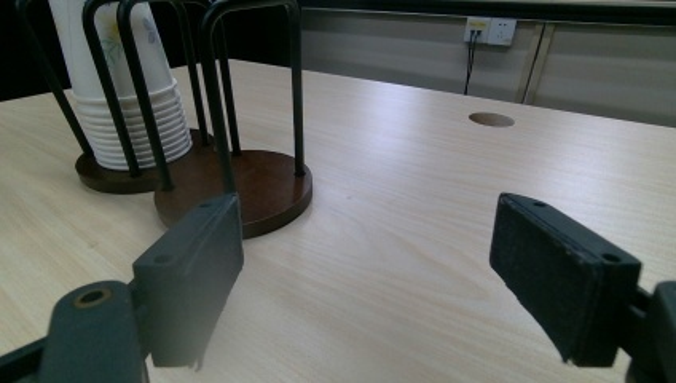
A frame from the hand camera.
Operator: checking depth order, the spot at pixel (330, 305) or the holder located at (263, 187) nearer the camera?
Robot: the spot at pixel (330, 305)
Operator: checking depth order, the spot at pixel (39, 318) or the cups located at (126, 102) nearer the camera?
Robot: the spot at pixel (39, 318)
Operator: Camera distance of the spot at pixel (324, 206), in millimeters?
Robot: 239 millimeters
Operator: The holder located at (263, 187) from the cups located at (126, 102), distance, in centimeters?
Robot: 11.2 centimeters
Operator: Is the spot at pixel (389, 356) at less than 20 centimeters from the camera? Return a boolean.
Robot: true
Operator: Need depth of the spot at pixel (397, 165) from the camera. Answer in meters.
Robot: 0.294 meters
